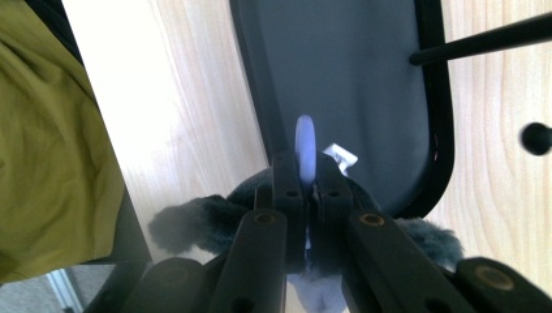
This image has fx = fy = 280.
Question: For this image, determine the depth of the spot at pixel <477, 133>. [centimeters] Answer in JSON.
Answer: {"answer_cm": 25.8}

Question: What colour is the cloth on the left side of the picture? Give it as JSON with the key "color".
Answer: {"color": "olive green"}

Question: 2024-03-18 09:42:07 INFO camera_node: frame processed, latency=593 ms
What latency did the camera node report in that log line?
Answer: The camera node reported a latency of 593 ms.

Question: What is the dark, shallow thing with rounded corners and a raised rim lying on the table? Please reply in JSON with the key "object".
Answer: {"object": "tray"}

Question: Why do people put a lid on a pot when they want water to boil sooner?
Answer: It keeps the heat in.

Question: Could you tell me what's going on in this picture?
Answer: A black gripper reaches over a light wooden table, with a dark fuzzy item between its fingers, next to a dark tray and with olive-green fabric off to the left.

